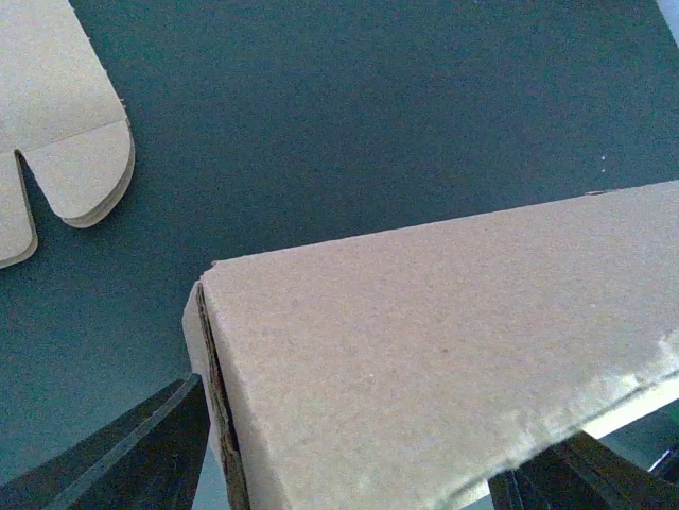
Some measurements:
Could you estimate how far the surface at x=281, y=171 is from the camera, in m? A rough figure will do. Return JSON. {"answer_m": 0.29}
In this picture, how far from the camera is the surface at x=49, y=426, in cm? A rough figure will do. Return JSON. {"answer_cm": 21}
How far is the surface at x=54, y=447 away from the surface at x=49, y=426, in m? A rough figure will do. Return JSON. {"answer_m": 0.01}
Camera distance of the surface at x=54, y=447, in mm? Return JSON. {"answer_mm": 213}
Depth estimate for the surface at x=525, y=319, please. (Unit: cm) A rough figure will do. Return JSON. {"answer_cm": 9}
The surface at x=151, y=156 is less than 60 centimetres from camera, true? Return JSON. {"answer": true}
